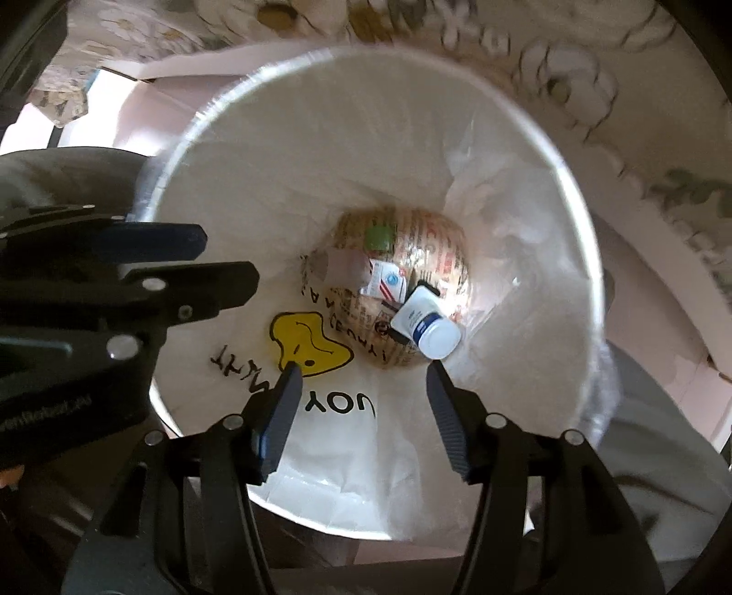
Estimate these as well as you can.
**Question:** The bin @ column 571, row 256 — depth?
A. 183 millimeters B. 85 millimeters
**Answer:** B.

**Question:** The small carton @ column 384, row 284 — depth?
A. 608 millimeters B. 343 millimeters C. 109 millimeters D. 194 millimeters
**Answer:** B.

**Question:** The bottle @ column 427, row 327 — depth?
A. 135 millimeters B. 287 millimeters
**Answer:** B.

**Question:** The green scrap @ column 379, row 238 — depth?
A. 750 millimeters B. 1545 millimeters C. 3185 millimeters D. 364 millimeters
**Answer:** D.

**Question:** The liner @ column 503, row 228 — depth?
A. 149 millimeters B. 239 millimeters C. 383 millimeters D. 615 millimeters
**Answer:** A.

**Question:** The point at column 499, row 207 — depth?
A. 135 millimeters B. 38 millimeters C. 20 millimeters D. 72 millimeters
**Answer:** A.

